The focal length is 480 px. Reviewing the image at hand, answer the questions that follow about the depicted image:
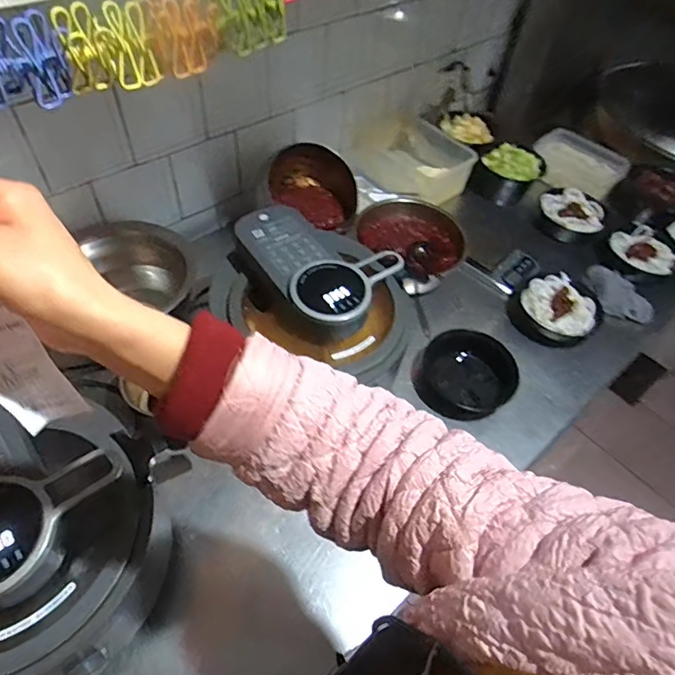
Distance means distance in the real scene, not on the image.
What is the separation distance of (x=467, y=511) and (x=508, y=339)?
78.4 cm

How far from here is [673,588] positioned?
18.3cm

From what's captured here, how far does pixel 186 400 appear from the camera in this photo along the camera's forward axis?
11.92 inches

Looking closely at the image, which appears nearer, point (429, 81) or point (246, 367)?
point (246, 367)

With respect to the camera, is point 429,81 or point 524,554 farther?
point 429,81

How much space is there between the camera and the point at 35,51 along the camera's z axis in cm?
32.6

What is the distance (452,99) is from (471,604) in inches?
60.15

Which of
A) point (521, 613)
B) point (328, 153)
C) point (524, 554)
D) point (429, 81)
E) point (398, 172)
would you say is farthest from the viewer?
point (429, 81)

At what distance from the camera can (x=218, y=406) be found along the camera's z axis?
0.313 meters

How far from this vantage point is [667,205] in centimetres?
136.1

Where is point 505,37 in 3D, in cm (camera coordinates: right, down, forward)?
(52.8, -94.2, 151.6)

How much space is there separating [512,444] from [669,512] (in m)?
1.513

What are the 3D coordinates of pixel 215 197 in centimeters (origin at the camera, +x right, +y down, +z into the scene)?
(-27.5, -31.5, 108.7)

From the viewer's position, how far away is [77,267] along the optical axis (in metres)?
0.278

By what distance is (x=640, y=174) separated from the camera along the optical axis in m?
1.362

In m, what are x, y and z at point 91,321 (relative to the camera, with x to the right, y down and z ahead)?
(-0.143, -0.009, 0.281)

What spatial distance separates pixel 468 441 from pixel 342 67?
1052 millimetres

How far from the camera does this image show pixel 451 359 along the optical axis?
3.010ft

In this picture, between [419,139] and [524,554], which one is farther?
[419,139]

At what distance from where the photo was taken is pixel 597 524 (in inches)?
9.63

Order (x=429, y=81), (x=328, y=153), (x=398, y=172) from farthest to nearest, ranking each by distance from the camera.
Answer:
(x=429, y=81), (x=398, y=172), (x=328, y=153)

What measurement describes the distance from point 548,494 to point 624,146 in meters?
1.528

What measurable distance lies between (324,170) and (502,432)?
0.641 metres
